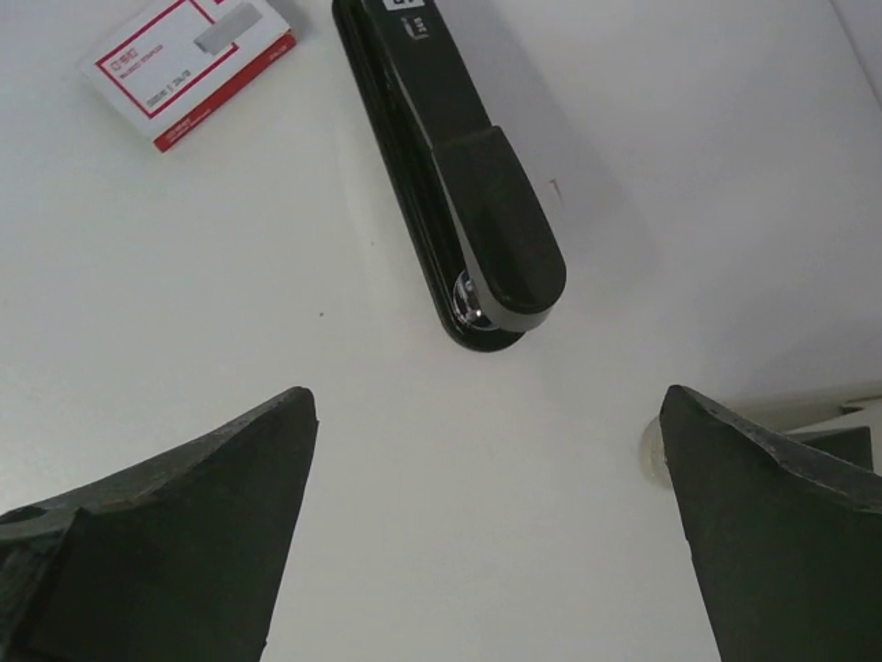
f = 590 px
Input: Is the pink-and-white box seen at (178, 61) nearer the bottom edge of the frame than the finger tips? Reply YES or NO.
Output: NO
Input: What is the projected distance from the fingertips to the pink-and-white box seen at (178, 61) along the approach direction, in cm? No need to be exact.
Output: 14 cm
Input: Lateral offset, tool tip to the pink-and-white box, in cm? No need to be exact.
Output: Left by 11 cm
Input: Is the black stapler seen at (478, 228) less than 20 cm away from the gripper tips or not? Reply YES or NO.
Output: YES
